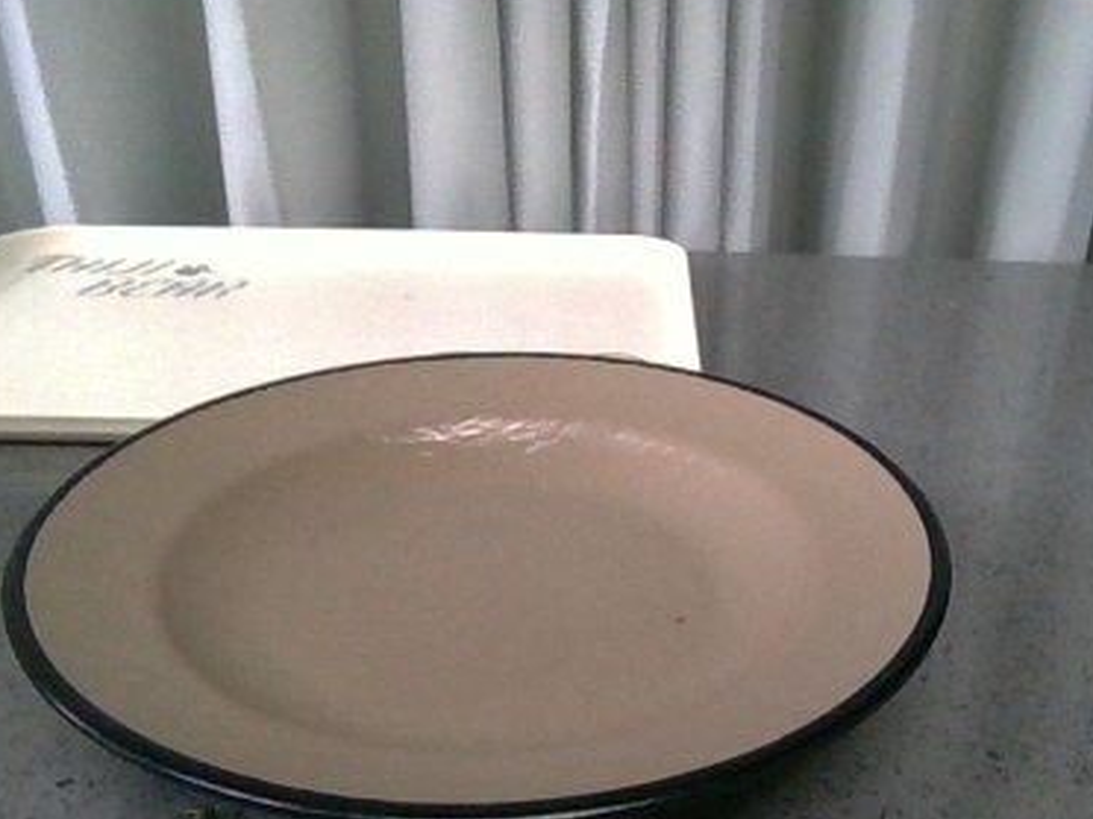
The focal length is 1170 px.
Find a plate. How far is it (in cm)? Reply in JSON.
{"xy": [483, 585], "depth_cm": 32.3}
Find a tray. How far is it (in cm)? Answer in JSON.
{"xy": [63, 330], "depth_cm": 55.8}
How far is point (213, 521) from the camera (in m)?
0.316
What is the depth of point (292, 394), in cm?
36.1
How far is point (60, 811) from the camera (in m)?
0.269
